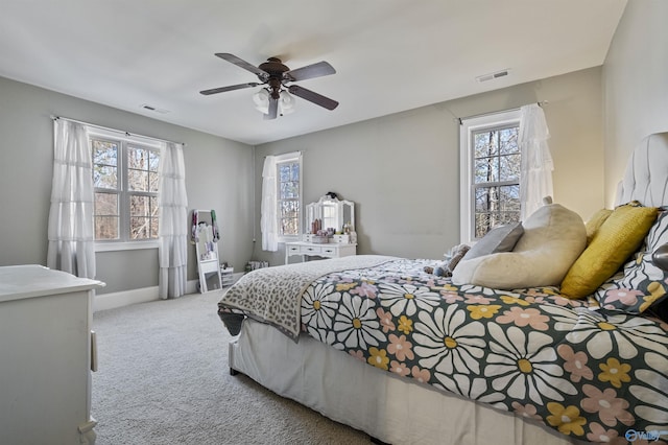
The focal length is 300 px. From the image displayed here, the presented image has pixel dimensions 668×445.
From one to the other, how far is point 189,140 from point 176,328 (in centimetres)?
298

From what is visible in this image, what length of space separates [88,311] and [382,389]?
140 centimetres

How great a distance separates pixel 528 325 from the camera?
1.12 m

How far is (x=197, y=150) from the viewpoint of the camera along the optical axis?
4.93m

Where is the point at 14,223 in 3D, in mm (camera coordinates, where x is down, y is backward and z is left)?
(6, -3223, 3405)

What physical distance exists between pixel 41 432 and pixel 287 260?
3.81 m

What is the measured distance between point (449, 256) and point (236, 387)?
1.73 metres

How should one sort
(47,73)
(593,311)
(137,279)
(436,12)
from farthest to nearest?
(137,279) → (47,73) → (436,12) → (593,311)

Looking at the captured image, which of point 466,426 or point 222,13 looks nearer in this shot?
point 466,426

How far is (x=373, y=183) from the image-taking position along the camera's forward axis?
433cm

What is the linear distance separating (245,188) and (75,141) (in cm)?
253

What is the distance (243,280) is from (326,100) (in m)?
1.74

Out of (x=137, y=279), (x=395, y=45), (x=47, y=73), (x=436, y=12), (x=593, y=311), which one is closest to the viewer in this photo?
(x=593, y=311)

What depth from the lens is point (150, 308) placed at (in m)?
3.90

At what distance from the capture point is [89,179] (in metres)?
3.66

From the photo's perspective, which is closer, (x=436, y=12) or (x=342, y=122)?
(x=436, y=12)

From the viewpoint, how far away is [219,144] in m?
5.25

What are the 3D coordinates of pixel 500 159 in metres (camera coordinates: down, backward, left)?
(-0.72, -3.47, -1.91)

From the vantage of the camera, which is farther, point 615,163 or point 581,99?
point 581,99

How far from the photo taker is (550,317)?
1109 mm

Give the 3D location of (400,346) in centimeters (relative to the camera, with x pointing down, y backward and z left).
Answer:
(57, -140, -31)

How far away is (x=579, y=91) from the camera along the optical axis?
2.96 meters

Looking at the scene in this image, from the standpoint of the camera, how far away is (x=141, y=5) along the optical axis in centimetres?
209
